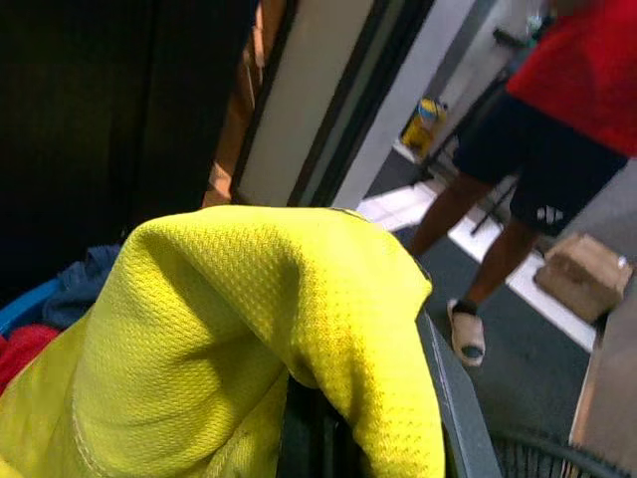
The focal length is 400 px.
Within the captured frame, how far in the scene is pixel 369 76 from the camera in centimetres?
97.4

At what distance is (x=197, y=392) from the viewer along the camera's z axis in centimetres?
9.3

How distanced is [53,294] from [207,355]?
0.33 metres

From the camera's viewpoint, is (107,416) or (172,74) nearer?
(107,416)

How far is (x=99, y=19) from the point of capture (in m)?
0.27

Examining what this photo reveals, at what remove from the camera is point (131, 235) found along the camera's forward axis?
8.4 cm

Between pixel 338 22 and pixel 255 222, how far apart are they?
0.97m

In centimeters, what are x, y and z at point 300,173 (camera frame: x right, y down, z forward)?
(-5.9, -16.5, 107.6)

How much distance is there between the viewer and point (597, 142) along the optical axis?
875 mm

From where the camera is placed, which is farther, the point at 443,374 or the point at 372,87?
the point at 372,87

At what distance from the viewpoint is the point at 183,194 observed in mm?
448

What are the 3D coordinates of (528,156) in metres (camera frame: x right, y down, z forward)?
(0.508, -0.193, 0.981)

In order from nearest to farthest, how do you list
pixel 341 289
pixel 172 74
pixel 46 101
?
pixel 341 289 < pixel 46 101 < pixel 172 74

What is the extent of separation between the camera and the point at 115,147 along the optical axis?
34.5 cm

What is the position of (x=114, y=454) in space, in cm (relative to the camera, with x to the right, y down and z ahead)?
(-5.4, 5.7, 10.3)

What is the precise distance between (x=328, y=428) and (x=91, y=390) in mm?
72

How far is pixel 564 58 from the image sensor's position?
871mm

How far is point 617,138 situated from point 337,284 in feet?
3.41

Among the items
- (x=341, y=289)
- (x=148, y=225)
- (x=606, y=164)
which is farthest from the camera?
(x=606, y=164)

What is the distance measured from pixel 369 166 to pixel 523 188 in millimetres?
428

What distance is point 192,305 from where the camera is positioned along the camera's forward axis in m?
0.08

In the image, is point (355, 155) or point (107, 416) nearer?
point (107, 416)
